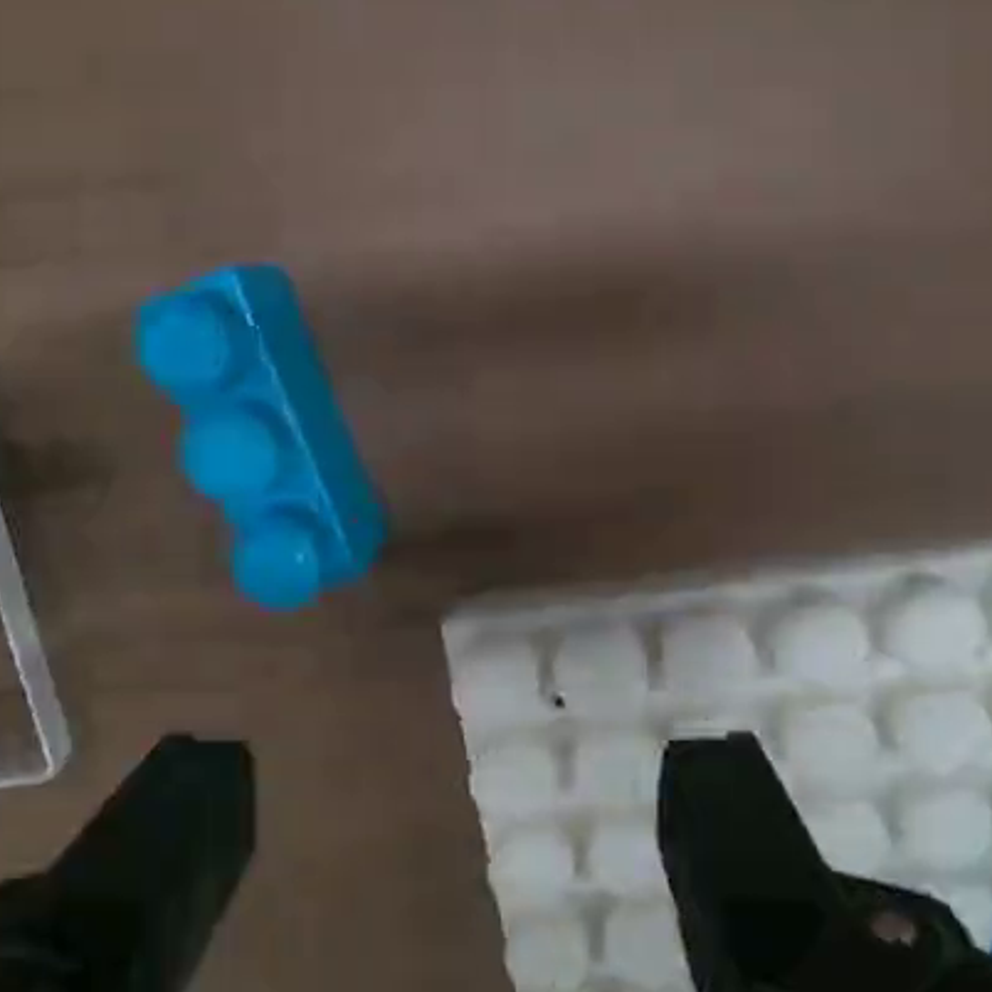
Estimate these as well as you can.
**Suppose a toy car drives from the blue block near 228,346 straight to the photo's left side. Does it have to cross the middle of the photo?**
no

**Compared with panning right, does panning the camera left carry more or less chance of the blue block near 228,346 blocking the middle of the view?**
more

